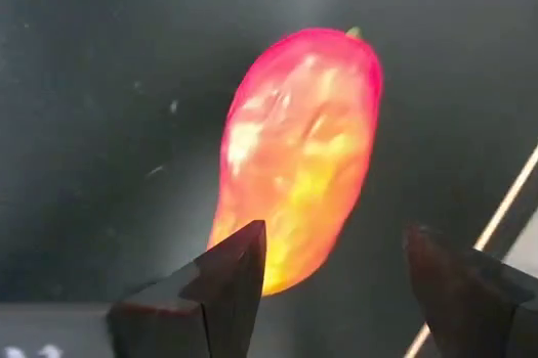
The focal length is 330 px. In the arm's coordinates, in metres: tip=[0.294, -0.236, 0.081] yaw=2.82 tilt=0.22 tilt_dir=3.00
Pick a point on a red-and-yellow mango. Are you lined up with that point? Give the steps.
Red-and-yellow mango: at (303, 143)
Spot straight below the gripper: (336, 234)
Offset right in the picture: about -0.011 m
Offset up in the picture: about 0.031 m
Picture right, in the arm's axes = (cos(yaw), sin(yaw)) = (cos(2.82), sin(2.82)) = (-0.949, 0.316)
Picture up, in the arm's axes = (-sin(yaw), cos(yaw)) = (-0.316, -0.949)
Move = offset right * picture right + offset up * picture up = -0.011 * (-0.949, 0.316) + 0.031 * (-0.316, -0.949) = (0.001, -0.033) m
New position = tip + move = (0.294, -0.236) + (0.001, -0.033) = (0.295, -0.269) m
Distance to move = sqrt(0.001^2 + (-0.033)^2) = 0.033 m
Lined up (within 0.02 m)? 0.033 >= 0.02, so no
